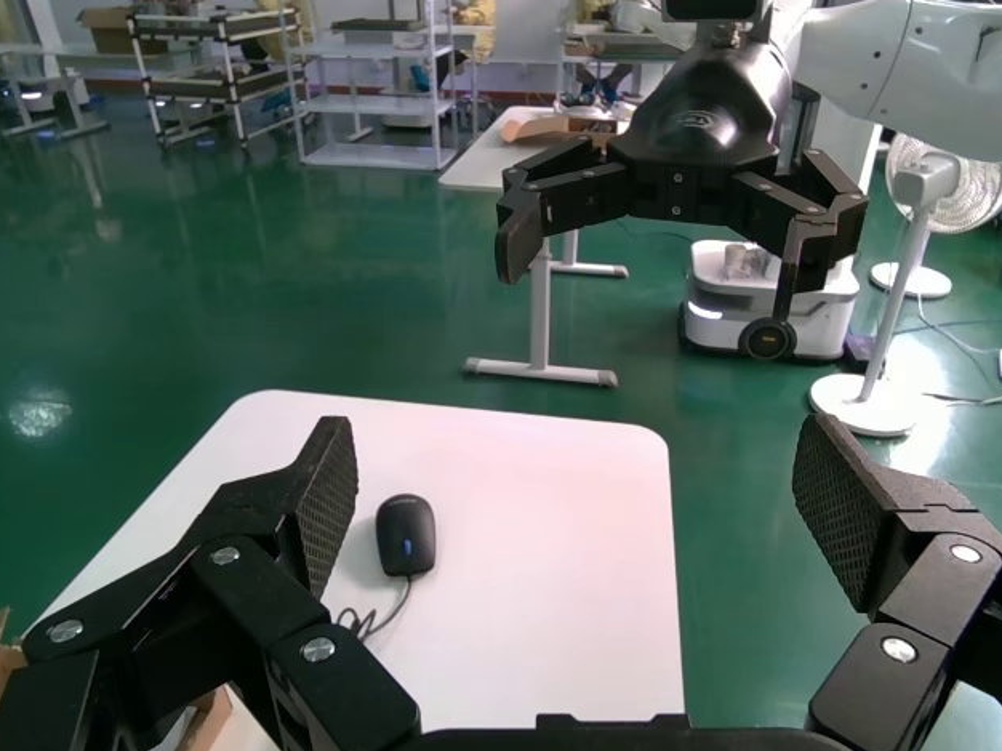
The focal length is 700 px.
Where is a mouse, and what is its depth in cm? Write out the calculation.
Position in the image: (405, 535)
Opposite edges: (402, 495), (410, 575)
Size in the image = √((410 − 402)² + (575 − 495)²) = 80 px
Physical size ≈ 7.6 cm
Distance = focal length × physical size / size in the image = 700 × 7.6 / 80 = 66.5 cm
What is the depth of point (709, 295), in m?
2.453
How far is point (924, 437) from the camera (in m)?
2.028
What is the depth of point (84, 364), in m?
2.424
